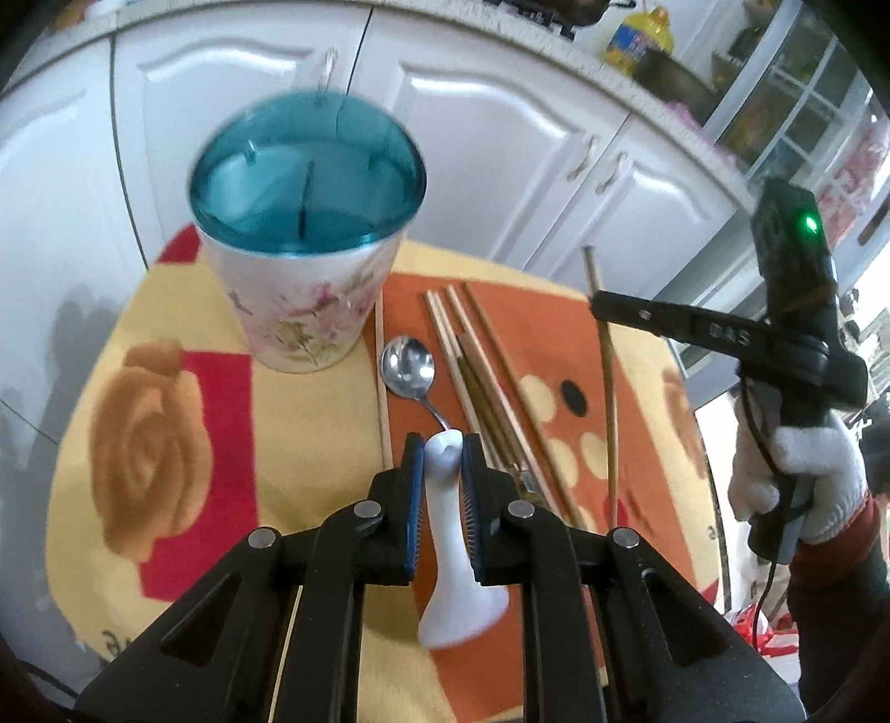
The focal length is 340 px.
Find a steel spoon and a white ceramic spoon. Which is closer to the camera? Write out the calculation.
Steel spoon: at (408, 367), depth ~ 21.8 cm
White ceramic spoon: at (453, 533), depth ~ 12.3 cm
Compare the depths: 12.3 < 21.8
Closer: white ceramic spoon
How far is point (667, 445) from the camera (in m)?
0.289
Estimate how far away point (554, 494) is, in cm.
21.7
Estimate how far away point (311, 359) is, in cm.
19.8
